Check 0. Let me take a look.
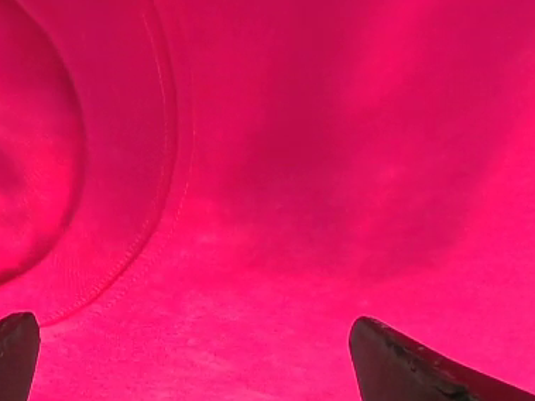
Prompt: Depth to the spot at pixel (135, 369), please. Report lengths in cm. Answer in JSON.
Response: {"estimate_cm": 17.1}

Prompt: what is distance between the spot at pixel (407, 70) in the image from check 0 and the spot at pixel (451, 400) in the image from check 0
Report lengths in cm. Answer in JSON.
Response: {"estimate_cm": 6.8}

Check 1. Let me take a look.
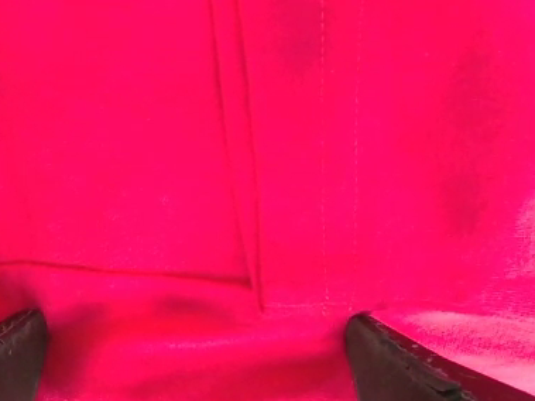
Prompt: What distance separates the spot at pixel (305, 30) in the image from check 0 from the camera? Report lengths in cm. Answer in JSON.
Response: {"estimate_cm": 11.9}

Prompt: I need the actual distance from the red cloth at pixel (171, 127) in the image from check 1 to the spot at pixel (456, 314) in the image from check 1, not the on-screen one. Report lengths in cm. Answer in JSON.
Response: {"estimate_cm": 8.5}

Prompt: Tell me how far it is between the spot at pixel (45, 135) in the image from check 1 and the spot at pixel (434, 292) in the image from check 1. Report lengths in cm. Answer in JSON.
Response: {"estimate_cm": 10.0}

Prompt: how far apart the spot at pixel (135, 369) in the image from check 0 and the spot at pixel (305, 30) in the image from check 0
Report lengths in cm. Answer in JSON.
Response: {"estimate_cm": 11.5}

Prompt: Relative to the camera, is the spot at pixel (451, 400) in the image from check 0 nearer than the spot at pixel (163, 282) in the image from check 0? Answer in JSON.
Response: {"estimate": true}

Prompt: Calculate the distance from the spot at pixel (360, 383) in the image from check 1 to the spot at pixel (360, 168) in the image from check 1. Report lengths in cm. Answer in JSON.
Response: {"estimate_cm": 5.5}

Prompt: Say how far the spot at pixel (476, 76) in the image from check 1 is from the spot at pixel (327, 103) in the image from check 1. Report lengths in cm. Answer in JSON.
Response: {"estimate_cm": 3.2}

